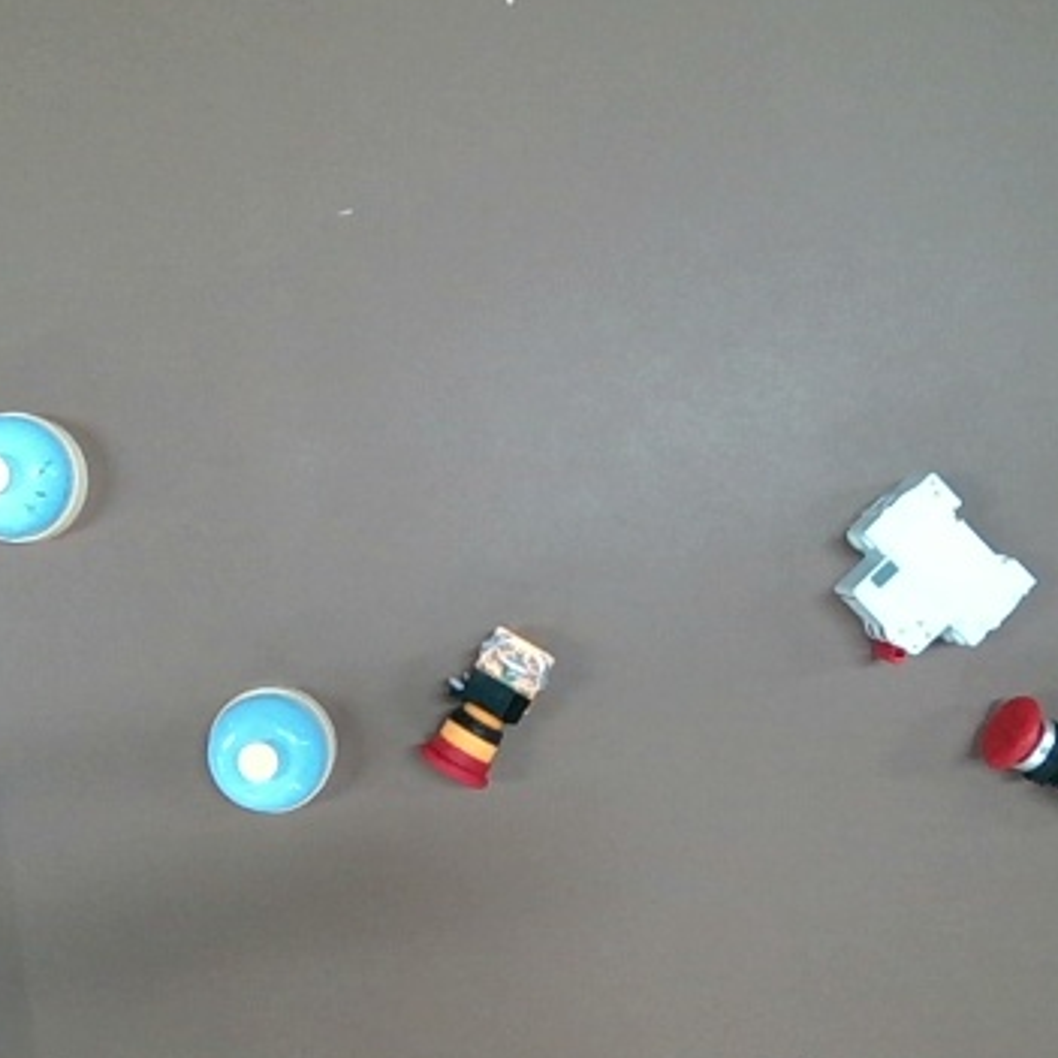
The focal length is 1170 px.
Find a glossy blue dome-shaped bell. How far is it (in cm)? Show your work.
Pixel: (16, 465)
Endpoints: (16, 414), (16, 541)
Size in the image = 541 - 414 = 127 px
True size ≈ 6.0 cm
Depth = focal length * true size / size in the image = 1170 * 6.0 / 127 = 55.3 cm
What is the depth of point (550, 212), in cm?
56.4
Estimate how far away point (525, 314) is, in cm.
57.0
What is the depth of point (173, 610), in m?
0.592
